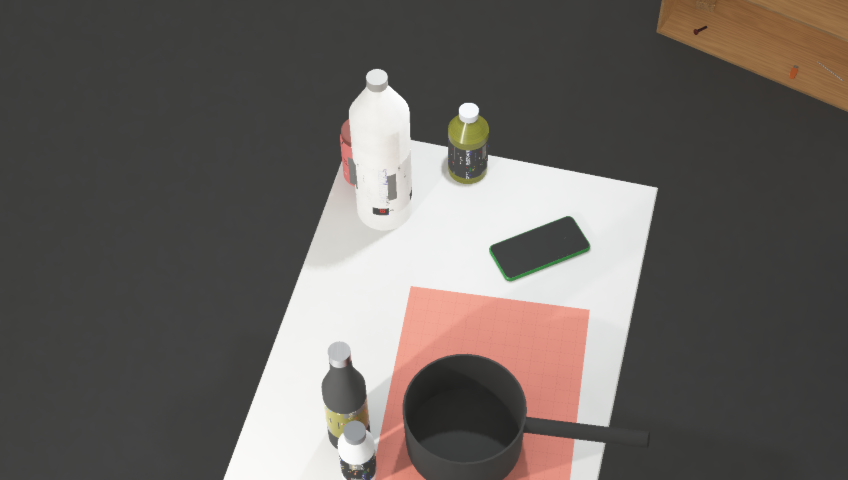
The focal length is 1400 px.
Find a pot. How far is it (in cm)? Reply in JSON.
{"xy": [480, 421], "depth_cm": 199.7}
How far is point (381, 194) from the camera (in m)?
2.119
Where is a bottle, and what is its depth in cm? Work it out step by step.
Position in the image: (468, 145)
Edges: (448, 143), (487, 143)
Apparent size = 487 - 448 = 39 px
Physical size ≈ 6.1 cm
Distance = focal length · physical size / apparent size = 1400 · 6.1 / 39 = 219.0 cm
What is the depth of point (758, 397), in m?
2.990
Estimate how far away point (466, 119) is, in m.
2.140
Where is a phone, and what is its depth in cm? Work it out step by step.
Position in the image: (539, 248)
Edges: (497, 264), (581, 232)
Apparent size = √((581 - 497)² + (264 - 232)²) = 90 px
Physical size ≈ 14.4 cm
Distance = focal length · physical size / apparent size = 1400 · 14.4 / 90 = 224.0 cm
